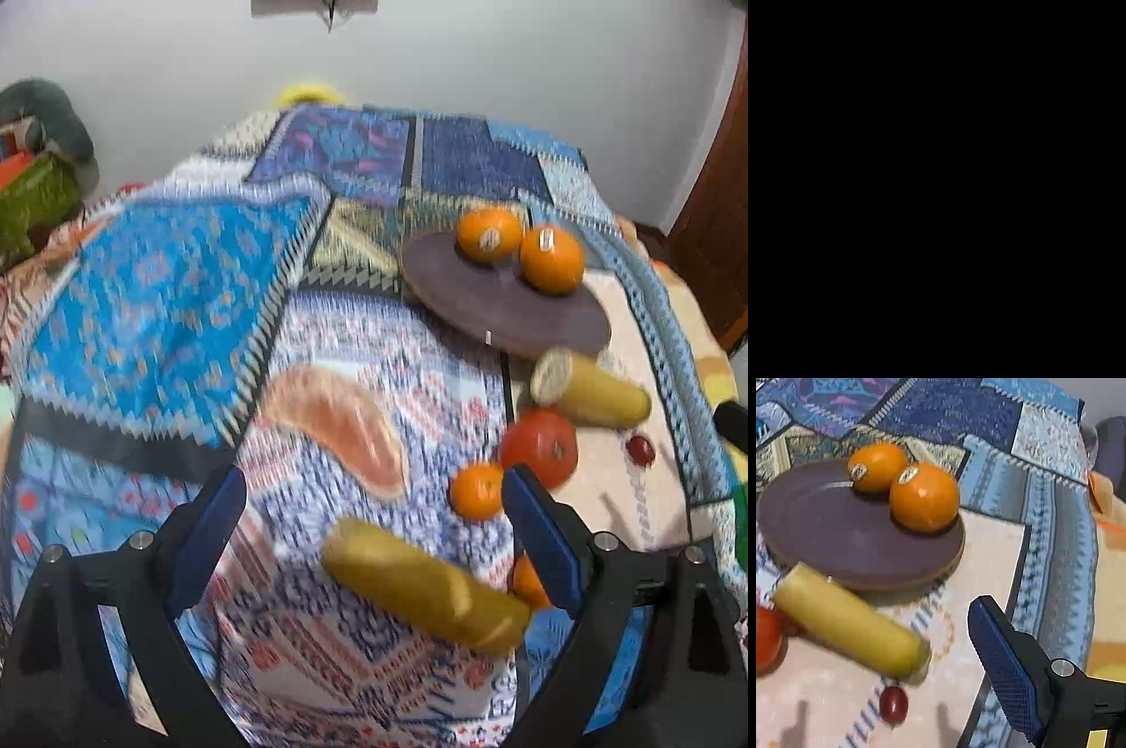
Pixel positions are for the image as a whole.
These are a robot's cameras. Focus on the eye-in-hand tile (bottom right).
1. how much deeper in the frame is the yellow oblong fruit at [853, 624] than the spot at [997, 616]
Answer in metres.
about 0.10 m
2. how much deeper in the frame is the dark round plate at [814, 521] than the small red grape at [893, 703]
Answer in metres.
about 0.09 m
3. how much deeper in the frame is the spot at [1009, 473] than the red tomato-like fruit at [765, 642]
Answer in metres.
about 0.24 m
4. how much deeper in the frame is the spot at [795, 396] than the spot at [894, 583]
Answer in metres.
about 0.15 m
